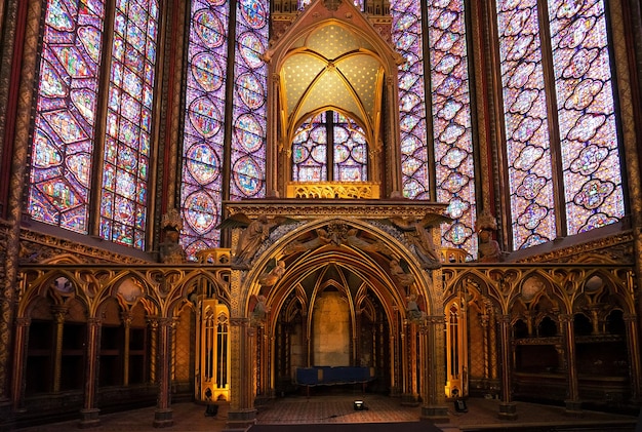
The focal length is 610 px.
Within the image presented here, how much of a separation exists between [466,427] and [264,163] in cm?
1170

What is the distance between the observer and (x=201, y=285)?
15.9 m

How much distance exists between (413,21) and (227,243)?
10578mm

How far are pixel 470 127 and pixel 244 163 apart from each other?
24.6 ft

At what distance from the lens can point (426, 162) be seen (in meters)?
20.6

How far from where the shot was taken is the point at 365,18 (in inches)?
572

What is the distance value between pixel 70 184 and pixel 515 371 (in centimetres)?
1230

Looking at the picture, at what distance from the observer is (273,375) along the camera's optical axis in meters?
17.7

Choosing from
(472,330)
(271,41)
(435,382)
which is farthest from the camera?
(472,330)

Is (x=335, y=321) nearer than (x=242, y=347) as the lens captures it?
No

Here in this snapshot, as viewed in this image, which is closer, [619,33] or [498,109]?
[619,33]

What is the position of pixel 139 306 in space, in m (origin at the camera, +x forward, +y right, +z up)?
(15.86, -4.74, -2.36)

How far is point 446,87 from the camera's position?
2070 centimetres

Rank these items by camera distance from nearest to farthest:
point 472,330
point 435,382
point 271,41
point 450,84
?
point 435,382
point 271,41
point 472,330
point 450,84

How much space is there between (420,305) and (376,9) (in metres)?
7.54

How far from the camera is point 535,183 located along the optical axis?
55.3 ft

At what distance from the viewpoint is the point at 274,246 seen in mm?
12555

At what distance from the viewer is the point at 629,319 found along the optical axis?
12.3m

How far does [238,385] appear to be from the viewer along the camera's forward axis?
39.8 ft

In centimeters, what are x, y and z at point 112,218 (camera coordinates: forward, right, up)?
(1546, -533, -5)

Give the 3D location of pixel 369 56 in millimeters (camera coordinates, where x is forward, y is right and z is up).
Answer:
(15547, 1250, 4080)

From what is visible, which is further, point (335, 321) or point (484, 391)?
point (335, 321)

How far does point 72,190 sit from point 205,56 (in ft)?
25.2
